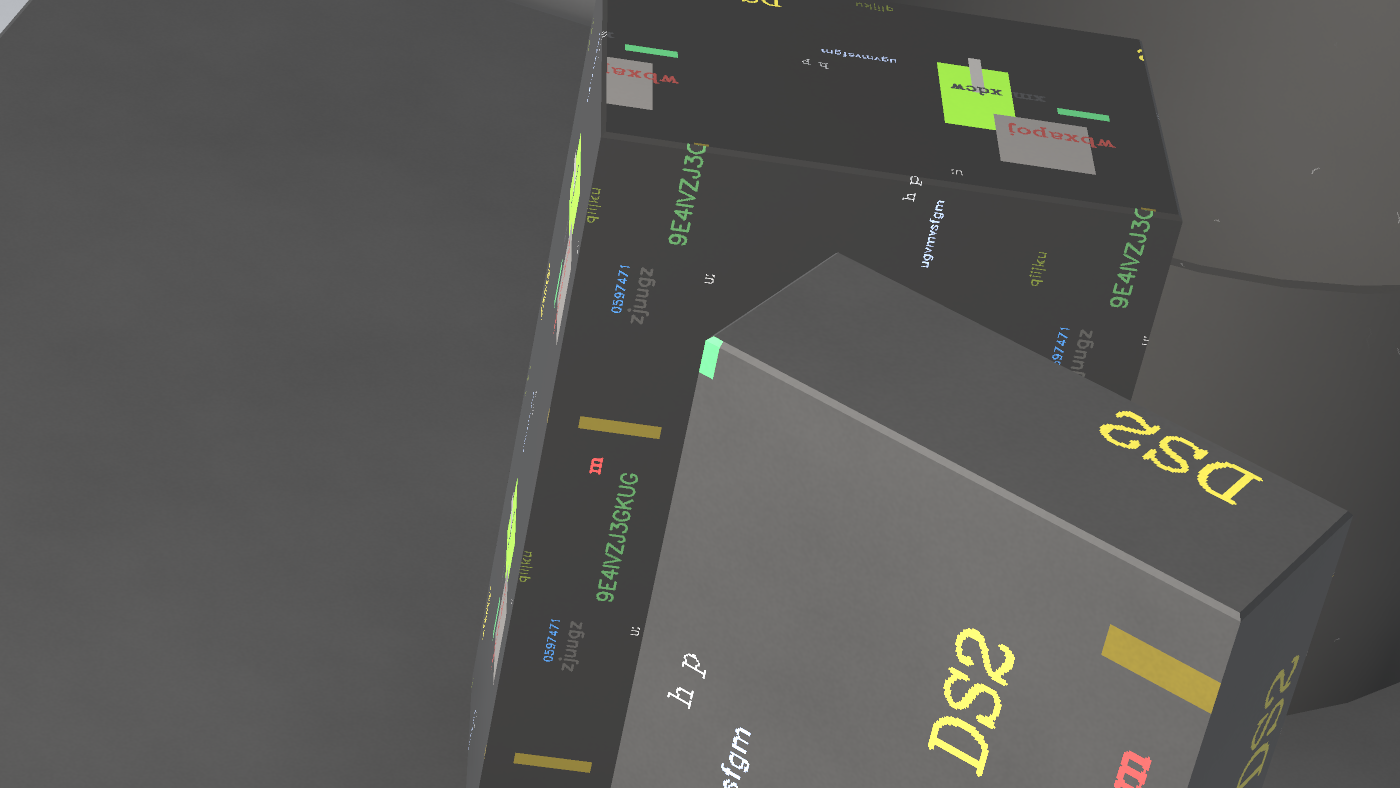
Of the two, the spot at pixel (441, 69) and the spot at pixel (179, 612), the one nearest the camera is the spot at pixel (179, 612).
The distance from the camera to the spot at pixel (1157, 407) is 0.795 meters.
The camera sees the spot at pixel (1183, 71) at a depth of 0.970 meters.
The scene depth at the spot at pixel (613, 746) is 0.738 meters.
